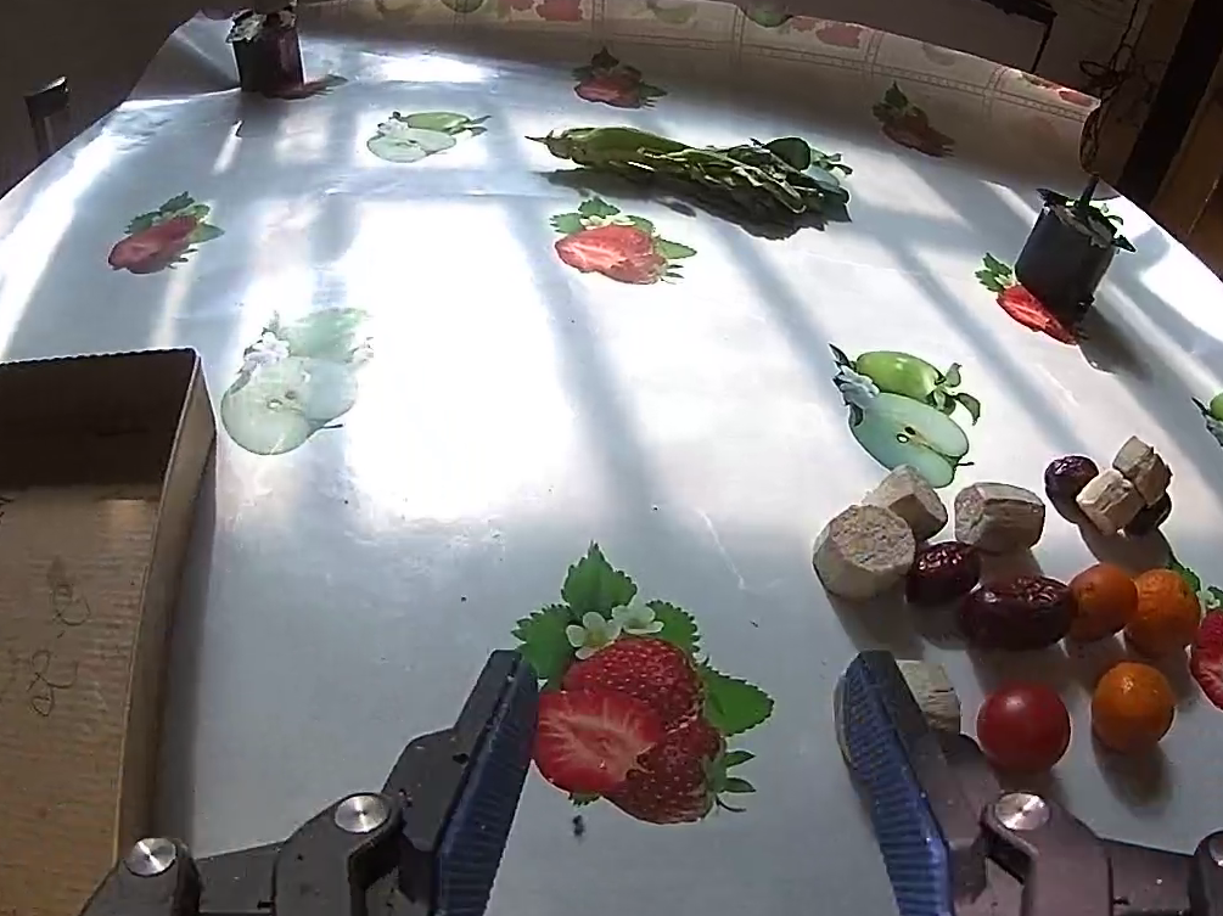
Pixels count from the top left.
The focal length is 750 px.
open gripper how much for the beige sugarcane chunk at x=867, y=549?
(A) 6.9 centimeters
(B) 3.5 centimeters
B
